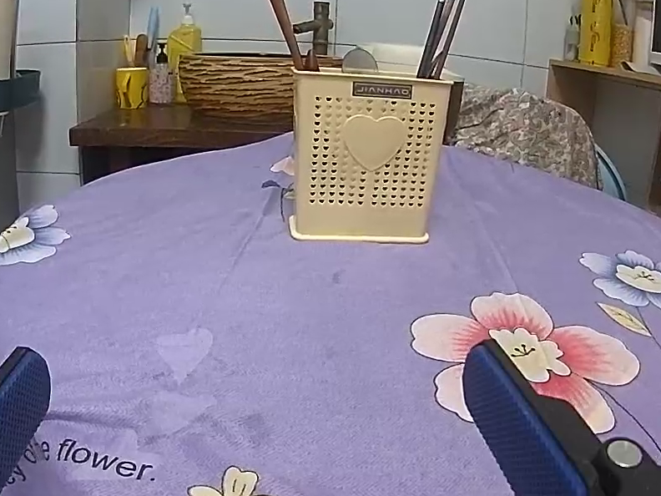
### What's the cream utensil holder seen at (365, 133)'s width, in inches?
approximately 5.2 in

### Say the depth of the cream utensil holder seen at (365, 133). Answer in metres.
approximately 0.438 m

